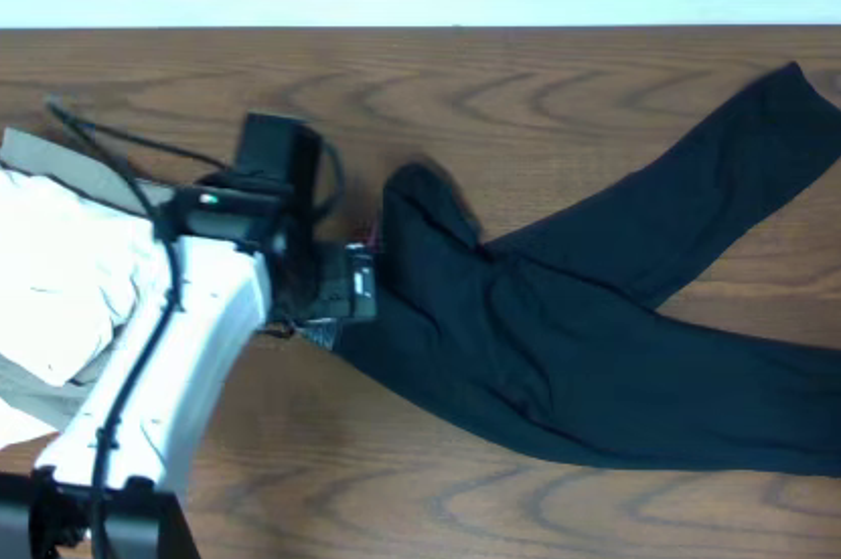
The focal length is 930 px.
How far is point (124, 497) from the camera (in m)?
0.432
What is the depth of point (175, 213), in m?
0.570
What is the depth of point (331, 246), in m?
0.759
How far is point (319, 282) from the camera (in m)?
0.739
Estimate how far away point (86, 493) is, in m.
0.443
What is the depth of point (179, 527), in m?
0.446
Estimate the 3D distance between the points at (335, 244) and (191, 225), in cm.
20.4
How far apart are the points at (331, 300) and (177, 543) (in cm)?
33.7
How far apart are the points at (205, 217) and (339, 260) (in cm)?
19.6
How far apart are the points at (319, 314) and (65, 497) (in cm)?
32.8
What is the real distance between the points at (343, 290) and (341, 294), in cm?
0.4
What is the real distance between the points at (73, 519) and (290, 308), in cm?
28.7
